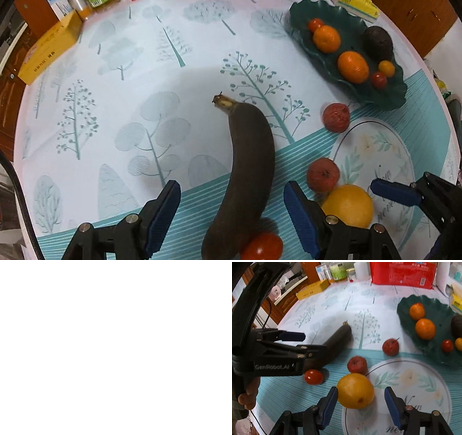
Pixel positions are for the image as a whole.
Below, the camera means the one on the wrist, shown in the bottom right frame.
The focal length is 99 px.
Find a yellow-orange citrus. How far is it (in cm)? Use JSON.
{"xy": [355, 390], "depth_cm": 11.3}
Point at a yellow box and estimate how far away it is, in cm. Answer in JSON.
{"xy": [312, 291], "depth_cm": 36.1}
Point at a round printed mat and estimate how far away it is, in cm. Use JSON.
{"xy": [416, 396], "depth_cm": 13.6}
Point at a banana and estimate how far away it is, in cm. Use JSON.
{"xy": [336, 339], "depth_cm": 17.4}
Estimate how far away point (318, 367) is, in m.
0.173
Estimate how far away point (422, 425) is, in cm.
6.1
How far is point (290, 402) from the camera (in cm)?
16.7
